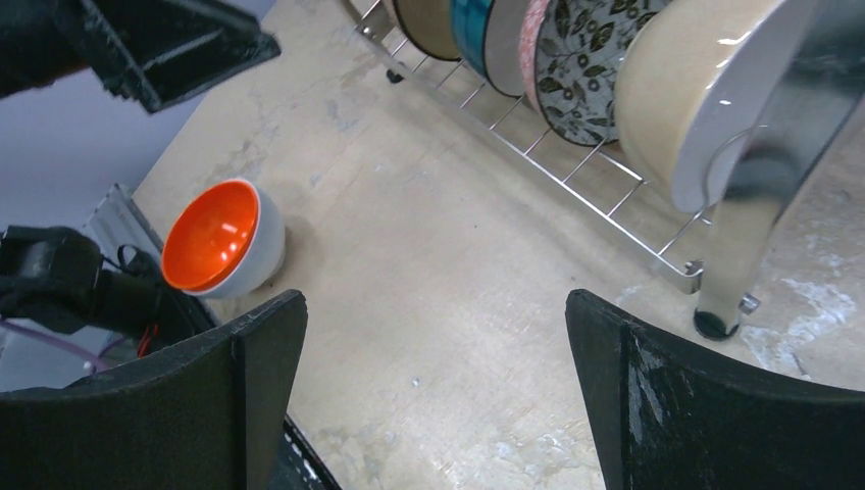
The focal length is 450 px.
lateral correction for the orange bowl at pixel 211,232: left: 0.230 m
gripper advance needed to reach the orange bowl at pixel 211,232: 0.213 m
Euclidean distance to the patterned bowl at pixel 590,28 from fingertips: 0.235 m
which closer to hand, the beige bowl at pixel 710,53 or the white bowl at pixel 259,264: the beige bowl
